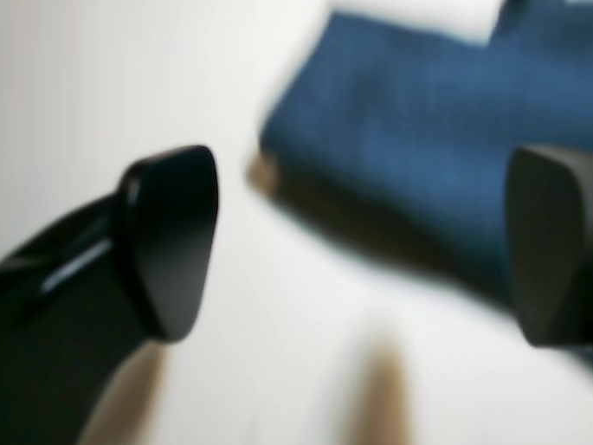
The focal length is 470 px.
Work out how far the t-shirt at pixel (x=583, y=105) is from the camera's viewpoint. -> 18.9 cm.
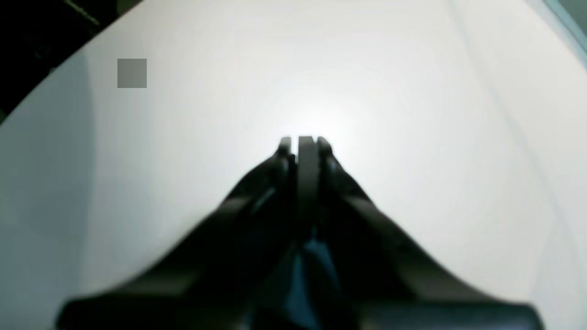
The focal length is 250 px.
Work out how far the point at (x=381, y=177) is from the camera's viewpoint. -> 24.1 cm.
